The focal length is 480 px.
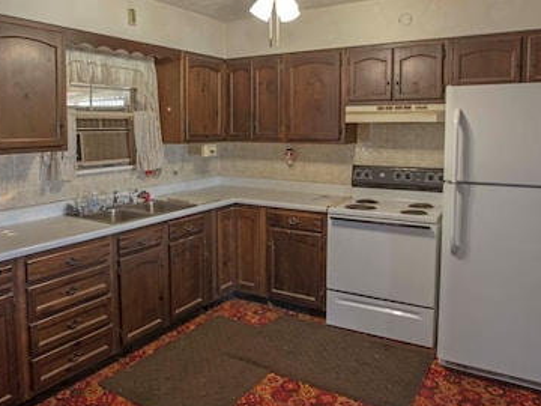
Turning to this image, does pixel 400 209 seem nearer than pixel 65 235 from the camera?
No

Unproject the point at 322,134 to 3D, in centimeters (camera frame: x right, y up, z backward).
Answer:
(42, 57, -393)

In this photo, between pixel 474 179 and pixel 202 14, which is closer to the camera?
pixel 474 179

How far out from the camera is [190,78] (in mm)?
3941

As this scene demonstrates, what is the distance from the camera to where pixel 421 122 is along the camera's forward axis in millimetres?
3720

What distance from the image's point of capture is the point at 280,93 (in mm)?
4076

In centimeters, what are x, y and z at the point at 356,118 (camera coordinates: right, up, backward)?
(67, 67, -372)

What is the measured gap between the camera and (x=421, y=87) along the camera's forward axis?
139 inches

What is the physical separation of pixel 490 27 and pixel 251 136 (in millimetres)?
2024

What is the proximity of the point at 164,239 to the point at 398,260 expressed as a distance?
163cm

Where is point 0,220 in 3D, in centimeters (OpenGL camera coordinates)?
(-168, -10, -288)

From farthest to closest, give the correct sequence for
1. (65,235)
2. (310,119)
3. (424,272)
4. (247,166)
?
(247,166)
(310,119)
(424,272)
(65,235)

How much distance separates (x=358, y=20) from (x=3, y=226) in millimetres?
2965

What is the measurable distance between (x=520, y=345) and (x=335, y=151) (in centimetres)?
200

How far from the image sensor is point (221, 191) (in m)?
4.40

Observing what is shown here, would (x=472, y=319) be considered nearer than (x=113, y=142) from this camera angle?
Yes

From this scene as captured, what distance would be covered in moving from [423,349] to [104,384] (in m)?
2.08

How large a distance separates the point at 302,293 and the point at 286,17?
7.20ft

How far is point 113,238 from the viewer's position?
2931mm

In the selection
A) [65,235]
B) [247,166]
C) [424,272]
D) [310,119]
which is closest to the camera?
[65,235]

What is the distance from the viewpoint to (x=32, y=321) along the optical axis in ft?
8.25

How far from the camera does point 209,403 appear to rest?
2.70 m

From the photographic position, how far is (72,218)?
3160mm
